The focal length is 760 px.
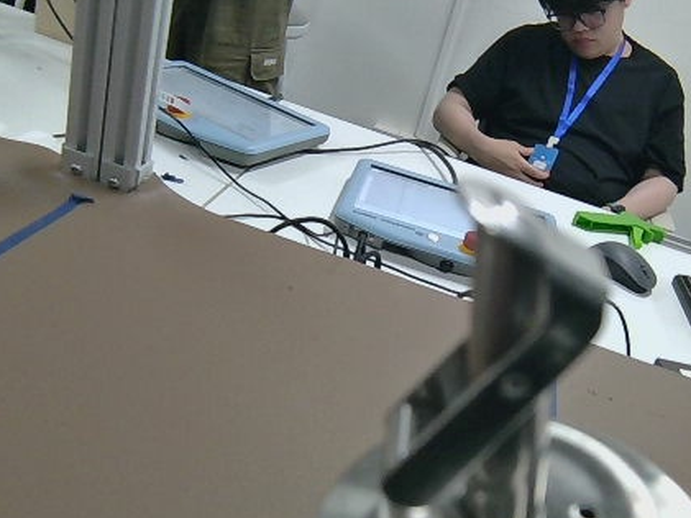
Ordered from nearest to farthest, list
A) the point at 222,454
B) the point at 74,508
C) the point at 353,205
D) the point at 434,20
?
the point at 74,508, the point at 222,454, the point at 353,205, the point at 434,20

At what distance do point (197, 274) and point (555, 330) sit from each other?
46.9 cm

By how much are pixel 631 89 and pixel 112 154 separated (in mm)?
1431

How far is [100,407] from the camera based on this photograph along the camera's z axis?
1.422ft

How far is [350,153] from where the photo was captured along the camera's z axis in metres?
1.18

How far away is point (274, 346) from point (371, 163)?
602 millimetres

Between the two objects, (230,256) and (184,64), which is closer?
(230,256)

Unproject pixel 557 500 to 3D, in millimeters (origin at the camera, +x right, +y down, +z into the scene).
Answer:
(47, 54, 164)

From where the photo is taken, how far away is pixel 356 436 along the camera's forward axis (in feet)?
1.51

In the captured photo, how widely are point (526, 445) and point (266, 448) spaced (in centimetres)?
30.6

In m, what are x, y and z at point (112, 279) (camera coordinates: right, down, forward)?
(-0.161, 0.015, 0.546)

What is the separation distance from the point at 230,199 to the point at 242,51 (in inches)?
32.87

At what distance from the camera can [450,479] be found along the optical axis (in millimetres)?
154

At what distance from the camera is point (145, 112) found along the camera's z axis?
2.038 ft

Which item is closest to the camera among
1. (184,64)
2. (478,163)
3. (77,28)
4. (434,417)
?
(434,417)

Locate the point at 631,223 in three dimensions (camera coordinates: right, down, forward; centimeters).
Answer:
(46.1, -5.8, 119.6)

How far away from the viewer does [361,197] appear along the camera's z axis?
0.97 meters

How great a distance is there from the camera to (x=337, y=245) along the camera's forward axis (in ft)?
2.90

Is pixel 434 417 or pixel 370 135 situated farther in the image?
pixel 370 135

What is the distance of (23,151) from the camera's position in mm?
678

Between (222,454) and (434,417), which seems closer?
(434,417)

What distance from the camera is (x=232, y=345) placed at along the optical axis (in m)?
0.51

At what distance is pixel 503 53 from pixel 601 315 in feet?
5.87
